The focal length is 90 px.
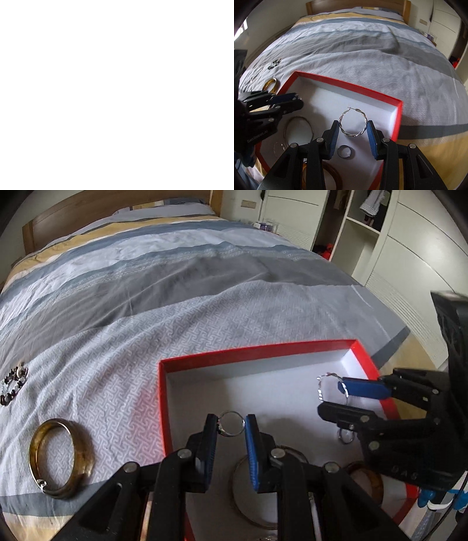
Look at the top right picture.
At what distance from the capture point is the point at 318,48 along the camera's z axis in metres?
0.259

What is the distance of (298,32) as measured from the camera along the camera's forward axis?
1.791ft

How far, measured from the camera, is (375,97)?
0.411 feet

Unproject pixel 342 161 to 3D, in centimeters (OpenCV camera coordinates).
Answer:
(-1.5, 8.7, 10.5)

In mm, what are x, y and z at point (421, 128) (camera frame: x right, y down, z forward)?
(116, 48, 114)

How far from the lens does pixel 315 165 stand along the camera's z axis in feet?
0.149

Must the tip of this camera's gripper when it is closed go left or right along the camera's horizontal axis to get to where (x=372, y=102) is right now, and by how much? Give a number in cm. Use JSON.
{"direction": "right", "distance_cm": 2.9}

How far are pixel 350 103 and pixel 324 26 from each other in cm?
68.0

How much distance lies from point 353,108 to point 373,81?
0.068m

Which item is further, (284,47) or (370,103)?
(284,47)

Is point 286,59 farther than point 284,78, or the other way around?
point 286,59

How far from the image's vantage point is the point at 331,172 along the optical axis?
91 millimetres

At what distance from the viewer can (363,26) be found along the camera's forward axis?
0.403 metres

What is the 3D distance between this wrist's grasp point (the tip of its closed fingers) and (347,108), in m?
0.029

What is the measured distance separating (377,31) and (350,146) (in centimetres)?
48.9

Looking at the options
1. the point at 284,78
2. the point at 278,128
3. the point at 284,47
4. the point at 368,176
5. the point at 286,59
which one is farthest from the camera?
the point at 284,47

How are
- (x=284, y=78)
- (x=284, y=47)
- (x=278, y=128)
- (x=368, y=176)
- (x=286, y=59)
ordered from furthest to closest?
(x=284, y=47)
(x=286, y=59)
(x=284, y=78)
(x=278, y=128)
(x=368, y=176)

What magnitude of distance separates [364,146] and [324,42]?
35.7 cm

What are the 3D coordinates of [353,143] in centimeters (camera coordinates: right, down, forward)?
(0.1, 6.2, 11.8)

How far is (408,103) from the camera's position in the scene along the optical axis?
14.0 cm

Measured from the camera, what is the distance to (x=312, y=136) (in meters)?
0.125

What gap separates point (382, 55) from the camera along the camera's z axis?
199 mm

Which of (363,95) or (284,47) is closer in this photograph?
(363,95)

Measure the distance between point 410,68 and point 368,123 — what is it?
0.176m

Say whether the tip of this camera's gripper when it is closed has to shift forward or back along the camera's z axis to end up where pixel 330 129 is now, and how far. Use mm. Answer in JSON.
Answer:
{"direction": "back", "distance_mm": 34}

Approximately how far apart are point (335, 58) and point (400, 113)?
0.194m

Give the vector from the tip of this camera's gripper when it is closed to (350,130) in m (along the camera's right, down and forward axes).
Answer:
(-0.005, 0.008, -0.001)
